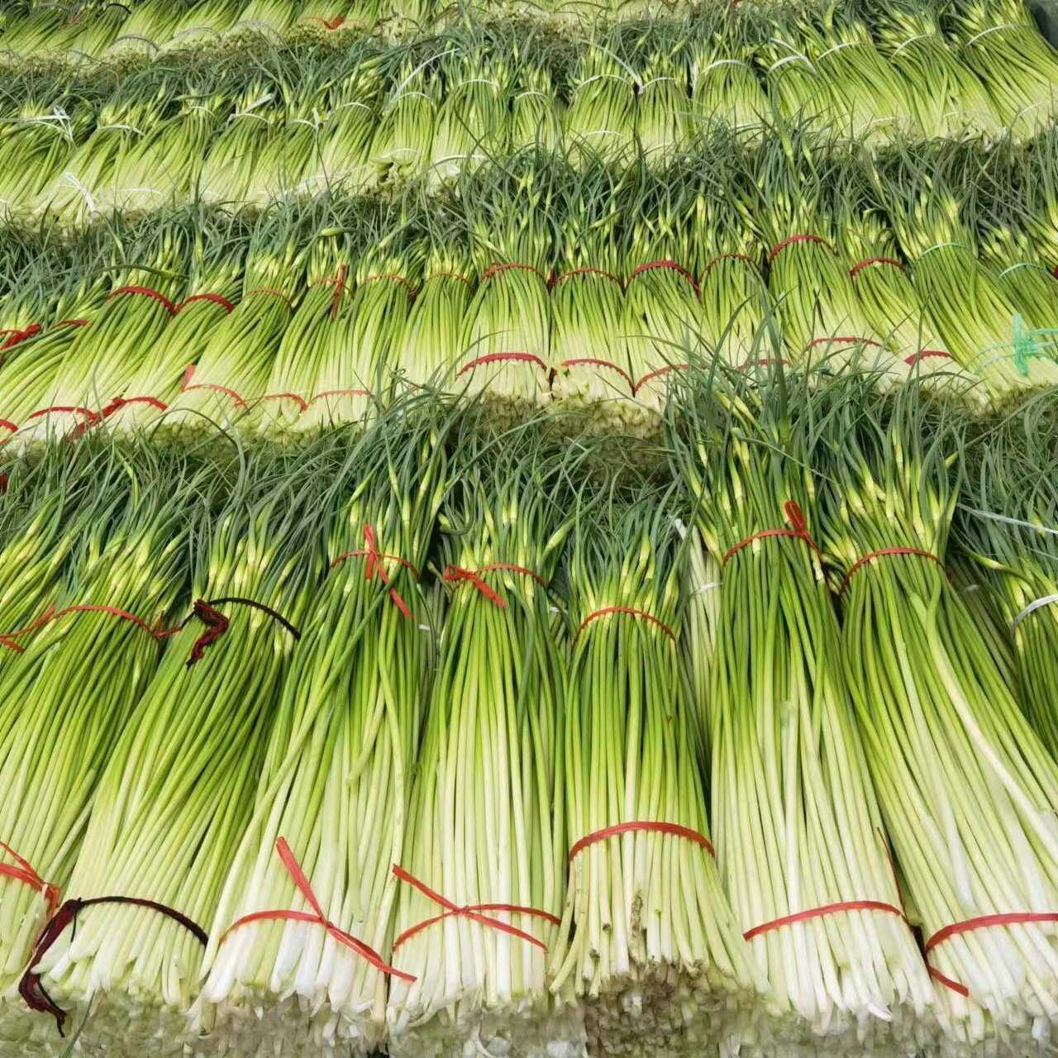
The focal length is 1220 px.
Judging by the image, how wide do you think the bundle of green stalks at [641, 803] is, in inches? Reply in plain English.

The width of the bundle of green stalks at [641, 803] is 4.4 in.

Depth of the tied bundle at [590, 311] from the viewer, in inches? Reply in plain English.

The estimated depth of the tied bundle at [590, 311] from the camera is 59.5 in.

How far is the bundle of green stalks at [641, 803] away from the red plastic tie at [316, 917], in inches? Reply in plain English.

A straight line from the bundle of green stalks at [641, 803] to the red plastic tie at [316, 917] would be 11.3 in long.

